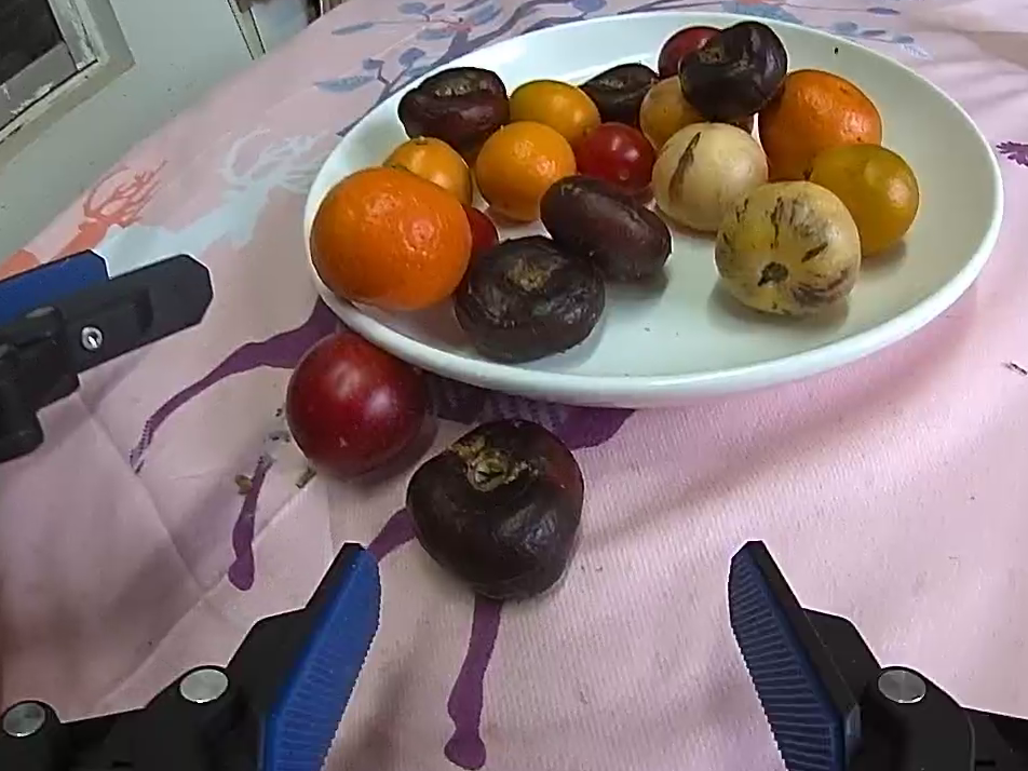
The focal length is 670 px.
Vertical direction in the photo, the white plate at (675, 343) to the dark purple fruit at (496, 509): down.
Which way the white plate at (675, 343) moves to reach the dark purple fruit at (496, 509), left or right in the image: left.
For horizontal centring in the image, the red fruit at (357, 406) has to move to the right.
